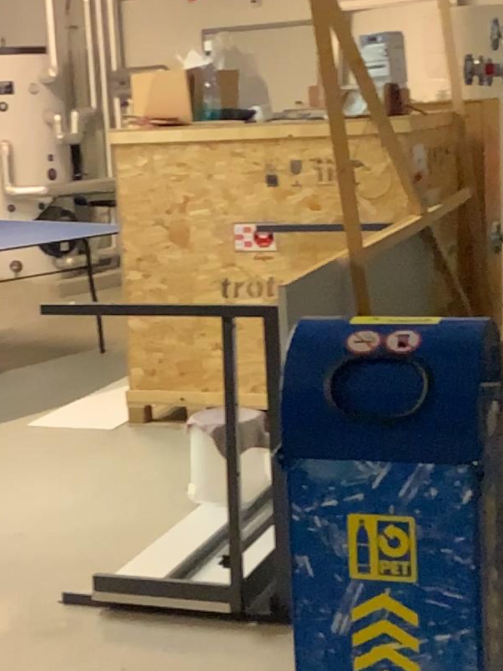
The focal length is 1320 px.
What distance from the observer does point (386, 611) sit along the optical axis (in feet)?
8.19

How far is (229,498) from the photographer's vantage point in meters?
4.32

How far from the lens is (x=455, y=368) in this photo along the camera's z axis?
2421mm

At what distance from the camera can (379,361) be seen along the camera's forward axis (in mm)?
2452

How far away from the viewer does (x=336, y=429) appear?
2.47 meters

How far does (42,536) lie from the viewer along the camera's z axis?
4642mm

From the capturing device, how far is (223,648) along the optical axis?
3710 millimetres
